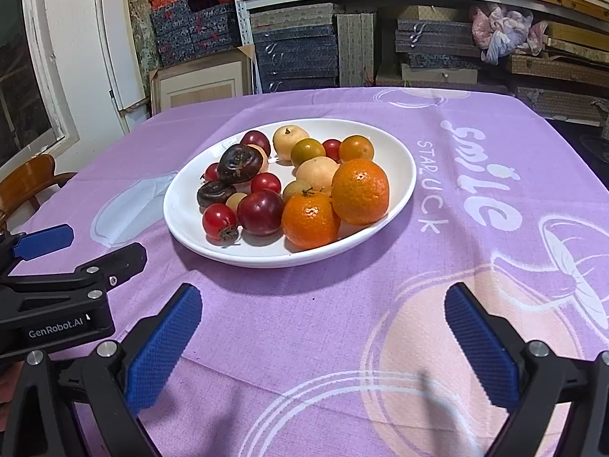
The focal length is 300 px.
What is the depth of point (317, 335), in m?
0.185
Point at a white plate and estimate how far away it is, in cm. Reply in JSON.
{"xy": [188, 215], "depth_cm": 28.1}
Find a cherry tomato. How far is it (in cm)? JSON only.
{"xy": [220, 224], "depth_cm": 24.1}
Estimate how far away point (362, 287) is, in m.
0.213
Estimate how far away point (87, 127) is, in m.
1.085
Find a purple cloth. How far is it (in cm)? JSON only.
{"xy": [322, 385], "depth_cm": 15.6}
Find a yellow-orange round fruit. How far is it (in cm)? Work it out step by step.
Pixel: (360, 183)
Opposite edges: (360, 158), (360, 225)
Span in pixels = 225 − 158 = 67 px
Actual span ≈ 4.8 cm
Depth = focal length × actual span ÷ span in pixels = 300 × 4.8 ÷ 67 = 21.5 cm
